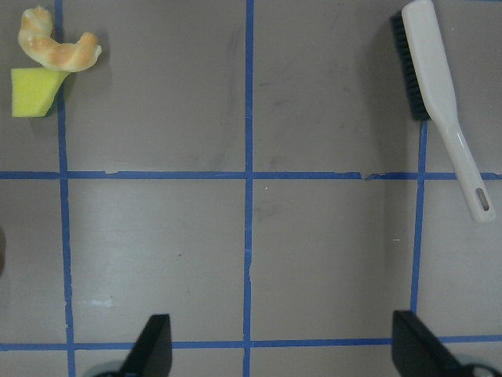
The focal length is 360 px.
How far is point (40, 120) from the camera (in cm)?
47.0
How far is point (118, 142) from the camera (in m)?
0.476
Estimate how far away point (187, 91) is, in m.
0.473
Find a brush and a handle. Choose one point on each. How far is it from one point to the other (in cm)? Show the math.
Brush: at (416, 27), depth ≈ 43.2 cm
Handle: at (478, 200), depth ≈ 42.4 cm
Difference across the image ≈ 21.7 cm
Depth difference = 43.2 - 42.4 = 0.8 cm
Distance = √(difference across the image² + depth difference²) = √(21.7² + 0.8²) = 21.7 cm
